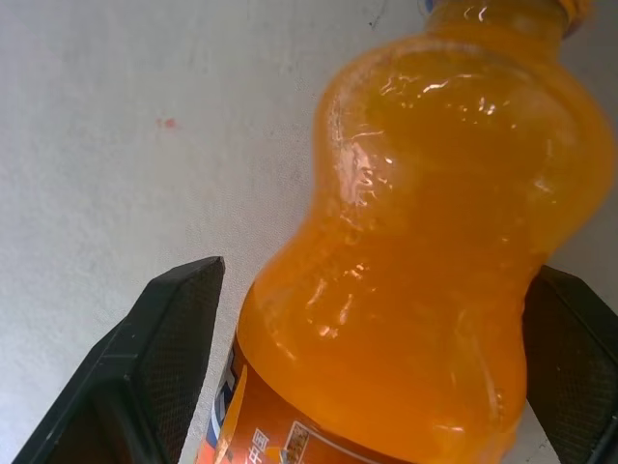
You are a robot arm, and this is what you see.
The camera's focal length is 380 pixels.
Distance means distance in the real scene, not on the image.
What's the length of the vector from pixel (x=244, y=186) to pixel (x=12, y=180)? Tell me briefly. Straight line: 0.098 m.
What's the depth to pixel (x=167, y=339)? Tell me briefly. Roughly 0.070 m from the viewpoint.
how far away is pixel (x=258, y=64) from the camera in this shot
Tell me briefly. About 0.109 m.
